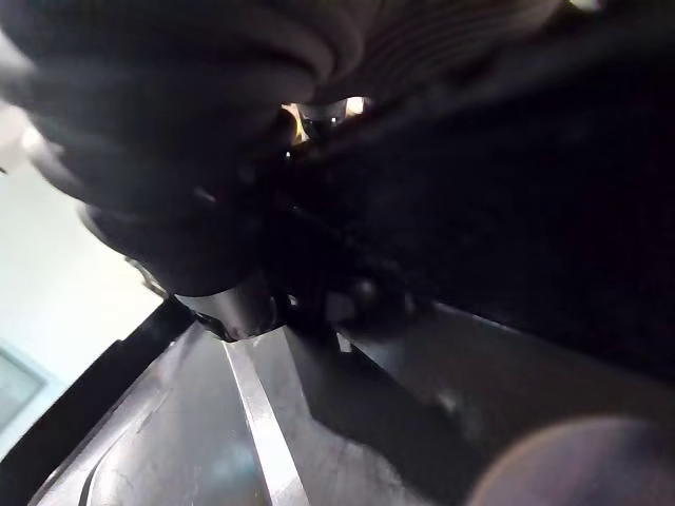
camera-to-point (650,127) distance: 4cm
point (363,451) range from camera: 7cm
measured depth of point (494,98): 5cm
point (353,295) camera range: 8cm
sensor-to-point (247,196) distance: 6cm
camera-to-point (265,231) distance: 7cm
